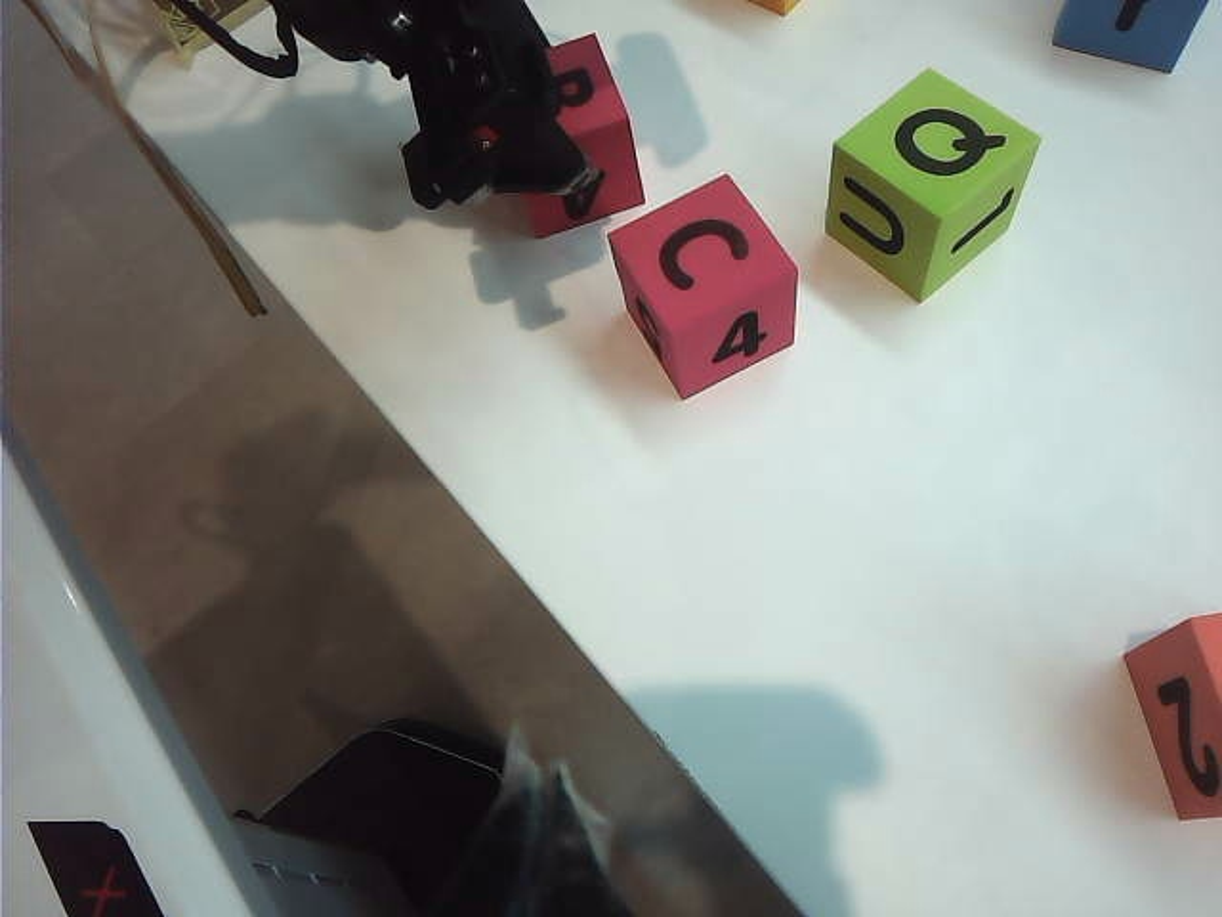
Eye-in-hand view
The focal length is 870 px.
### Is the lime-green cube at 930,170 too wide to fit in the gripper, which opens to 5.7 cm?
yes

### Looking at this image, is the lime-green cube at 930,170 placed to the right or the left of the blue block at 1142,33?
left

